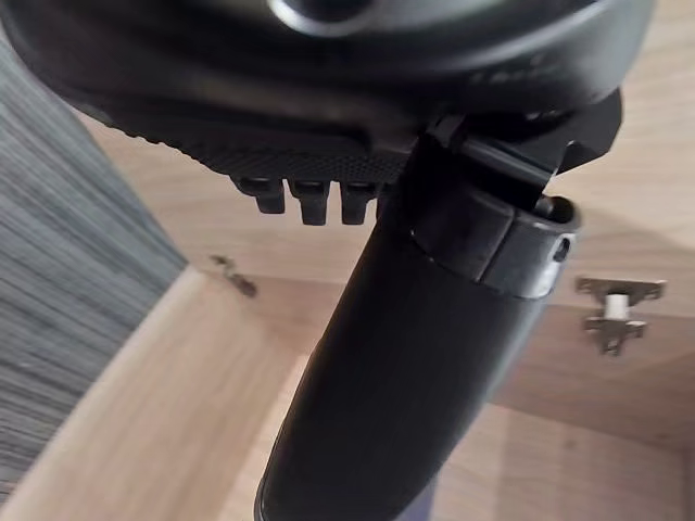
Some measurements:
How far do you reckon the surface at (415, 390) is from the surface at (327, 164) in centimeters? Roughly is fine.
6cm.

Depth-wise, the surface at (298, 433) or the surface at (24, 192): which comes first?
The surface at (298, 433).

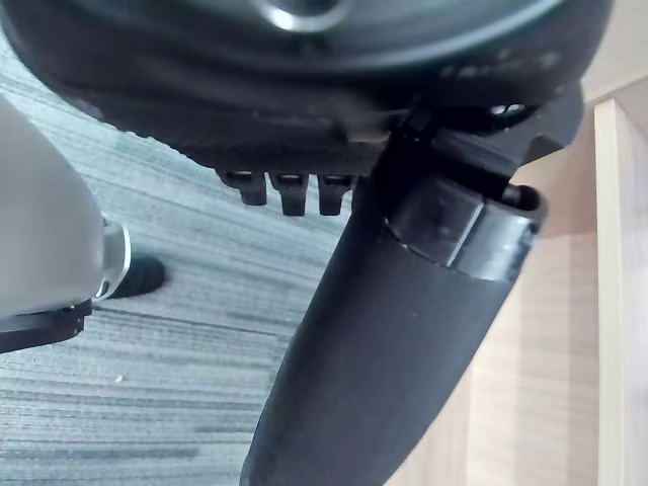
How far do you reckon the surface at (485, 437) is from the surface at (176, 245) in centimeters? Roughly is fine.
74cm.

Depth-wise, the surface at (485, 437) or the surface at (176, 245): which comes first?
The surface at (176, 245).

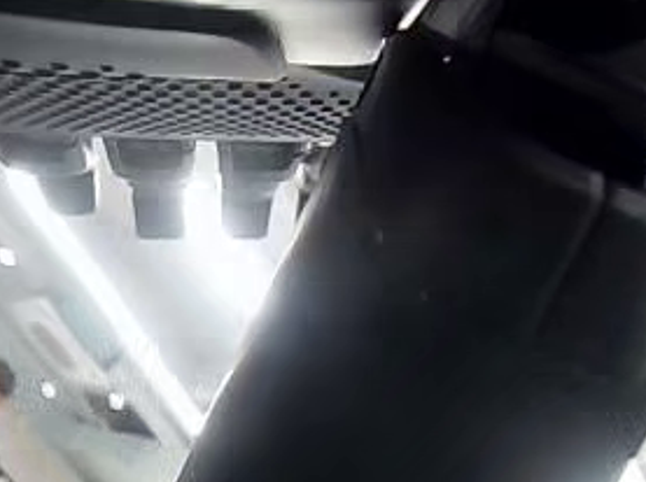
How far do you reckon the surface at (22, 78) is from the surface at (320, 94) in centimeters? Roughly is fine.
3cm.

Depth-wise, the surface at (22, 78) or the surface at (250, 215): which comes first?
The surface at (22, 78).

